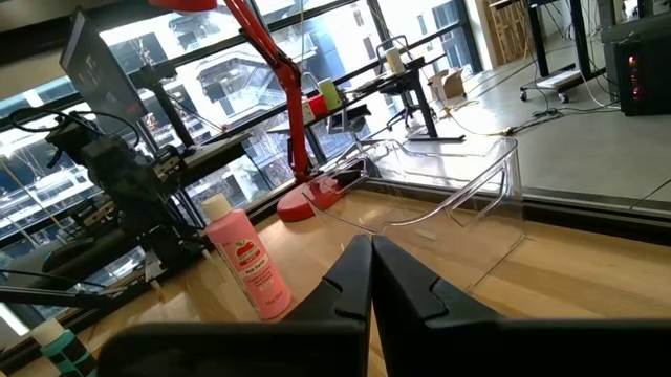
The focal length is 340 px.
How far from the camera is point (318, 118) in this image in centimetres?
252.4

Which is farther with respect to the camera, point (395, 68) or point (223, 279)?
point (395, 68)

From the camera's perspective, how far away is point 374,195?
24.92 inches

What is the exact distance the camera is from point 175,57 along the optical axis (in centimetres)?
327.8

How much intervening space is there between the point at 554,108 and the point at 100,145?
129.06 inches

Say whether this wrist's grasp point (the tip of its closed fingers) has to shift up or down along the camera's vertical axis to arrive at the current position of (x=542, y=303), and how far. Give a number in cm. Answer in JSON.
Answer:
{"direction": "down", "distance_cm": 7.7}

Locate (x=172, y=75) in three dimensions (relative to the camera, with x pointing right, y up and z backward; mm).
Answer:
(-733, 490, -1459)

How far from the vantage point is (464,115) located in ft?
12.144

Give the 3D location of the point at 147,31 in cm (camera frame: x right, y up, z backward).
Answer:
(-183.4, 148.2, -317.1)

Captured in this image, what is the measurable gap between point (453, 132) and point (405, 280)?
3513 millimetres

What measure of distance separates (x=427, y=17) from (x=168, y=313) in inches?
191.46

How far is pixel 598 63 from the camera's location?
298.1cm

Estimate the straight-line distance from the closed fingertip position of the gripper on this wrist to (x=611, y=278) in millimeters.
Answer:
276

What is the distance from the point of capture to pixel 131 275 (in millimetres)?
737

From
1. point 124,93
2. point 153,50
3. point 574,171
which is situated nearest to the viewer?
point 124,93

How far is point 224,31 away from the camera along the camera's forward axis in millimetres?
3422

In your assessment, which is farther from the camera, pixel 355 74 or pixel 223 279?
pixel 355 74

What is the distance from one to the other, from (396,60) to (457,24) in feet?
7.675

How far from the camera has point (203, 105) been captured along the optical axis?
3416 millimetres

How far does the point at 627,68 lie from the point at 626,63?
3.5 centimetres

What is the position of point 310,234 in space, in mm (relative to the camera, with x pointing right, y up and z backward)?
(-54, -78, -595)

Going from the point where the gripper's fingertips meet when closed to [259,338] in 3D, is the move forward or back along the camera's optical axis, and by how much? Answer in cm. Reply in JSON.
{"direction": "back", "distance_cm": 7.5}

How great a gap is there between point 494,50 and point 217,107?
3.800 m

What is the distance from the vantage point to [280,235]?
650mm

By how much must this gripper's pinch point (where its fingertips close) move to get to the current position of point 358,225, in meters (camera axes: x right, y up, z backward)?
(0.015, -0.040, -0.439)

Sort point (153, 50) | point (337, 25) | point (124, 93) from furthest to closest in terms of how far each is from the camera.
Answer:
point (337, 25), point (153, 50), point (124, 93)

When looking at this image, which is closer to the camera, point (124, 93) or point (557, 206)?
point (557, 206)
